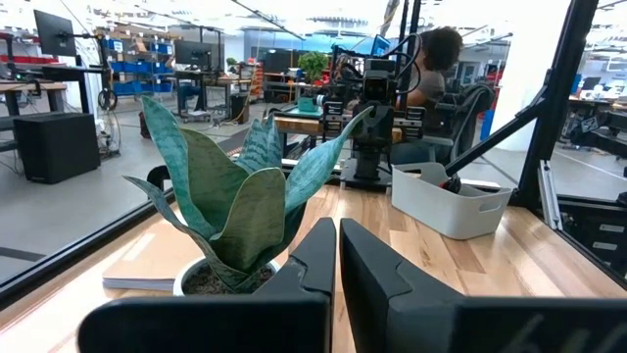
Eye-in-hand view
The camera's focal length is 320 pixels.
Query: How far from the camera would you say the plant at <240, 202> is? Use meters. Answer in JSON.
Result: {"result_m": 0.197}
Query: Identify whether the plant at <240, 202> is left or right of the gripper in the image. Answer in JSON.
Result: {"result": "left"}
